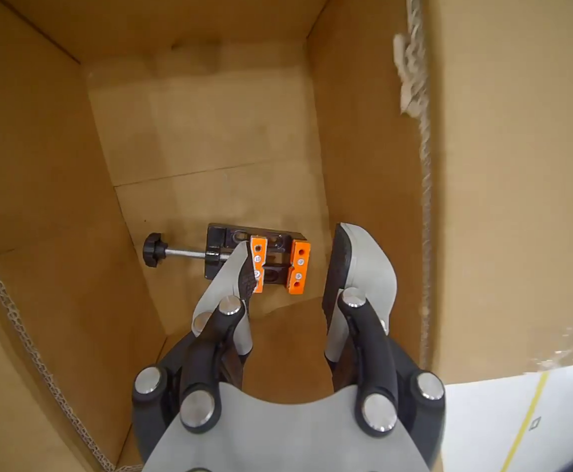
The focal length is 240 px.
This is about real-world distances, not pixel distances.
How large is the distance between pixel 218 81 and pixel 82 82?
124 mm

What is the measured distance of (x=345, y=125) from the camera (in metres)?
0.211

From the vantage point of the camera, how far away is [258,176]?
0.883 feet

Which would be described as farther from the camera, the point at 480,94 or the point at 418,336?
the point at 418,336

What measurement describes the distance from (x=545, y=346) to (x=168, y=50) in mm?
392

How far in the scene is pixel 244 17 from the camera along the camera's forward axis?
0.635 feet

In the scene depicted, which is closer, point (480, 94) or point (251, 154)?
point (480, 94)

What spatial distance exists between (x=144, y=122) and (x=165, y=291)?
0.185 m

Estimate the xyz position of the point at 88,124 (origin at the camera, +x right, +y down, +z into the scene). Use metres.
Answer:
(-0.184, -0.101, 0.215)

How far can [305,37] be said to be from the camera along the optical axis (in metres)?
0.240

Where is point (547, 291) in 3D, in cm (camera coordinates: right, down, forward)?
(16.6, 3.6, 14.4)

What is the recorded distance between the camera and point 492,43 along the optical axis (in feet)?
0.371

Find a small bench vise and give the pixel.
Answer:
(217, 251)

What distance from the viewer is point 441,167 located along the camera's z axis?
130 mm

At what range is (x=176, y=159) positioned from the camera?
250 millimetres

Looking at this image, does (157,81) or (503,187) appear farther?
(157,81)

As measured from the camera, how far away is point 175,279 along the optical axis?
0.281 metres

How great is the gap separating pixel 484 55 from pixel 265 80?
192 millimetres
